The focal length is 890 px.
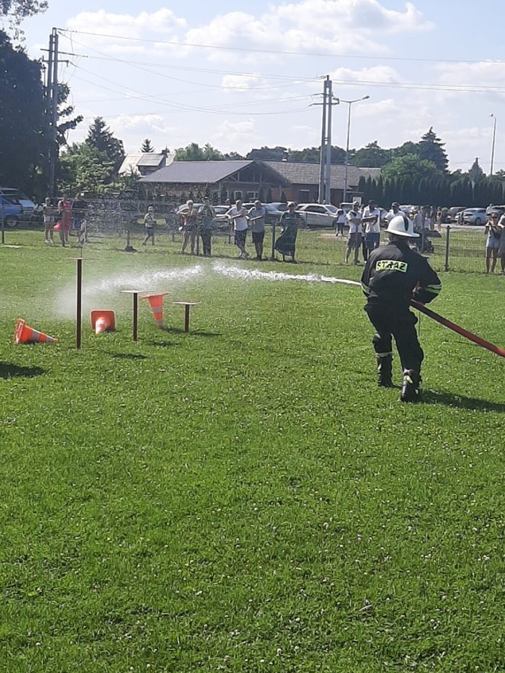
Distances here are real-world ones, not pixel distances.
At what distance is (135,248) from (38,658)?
27744 millimetres

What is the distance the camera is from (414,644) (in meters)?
4.31

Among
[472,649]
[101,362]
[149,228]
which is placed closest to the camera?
[472,649]

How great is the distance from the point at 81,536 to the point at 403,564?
1935mm

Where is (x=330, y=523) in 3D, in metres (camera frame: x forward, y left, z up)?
(5.77, -0.50, -1.21)

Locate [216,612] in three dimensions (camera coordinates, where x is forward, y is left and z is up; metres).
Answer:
(4.54, 0.18, -1.41)

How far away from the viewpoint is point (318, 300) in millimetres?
17952

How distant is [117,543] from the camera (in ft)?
17.6

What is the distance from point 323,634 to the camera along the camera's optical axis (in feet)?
14.4

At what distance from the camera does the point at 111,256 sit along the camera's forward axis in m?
27.5

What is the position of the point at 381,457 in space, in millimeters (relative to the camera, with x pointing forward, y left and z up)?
(7185, -1038, -973)

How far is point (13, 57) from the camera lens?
58.7m

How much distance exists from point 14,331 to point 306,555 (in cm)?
826

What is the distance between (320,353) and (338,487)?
5.42 m

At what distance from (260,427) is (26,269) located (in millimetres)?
15591

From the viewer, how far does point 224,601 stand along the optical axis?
4.67 metres

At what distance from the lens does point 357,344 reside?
12.6 metres

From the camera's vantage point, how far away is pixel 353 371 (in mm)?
10656

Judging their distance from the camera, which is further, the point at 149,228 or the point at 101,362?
the point at 149,228

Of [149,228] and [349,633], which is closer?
[349,633]

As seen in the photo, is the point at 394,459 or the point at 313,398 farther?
the point at 313,398

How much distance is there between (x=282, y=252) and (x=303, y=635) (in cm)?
2400

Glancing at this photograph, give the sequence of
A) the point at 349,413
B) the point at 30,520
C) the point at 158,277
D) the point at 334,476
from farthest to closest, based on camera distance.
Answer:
the point at 158,277, the point at 349,413, the point at 334,476, the point at 30,520
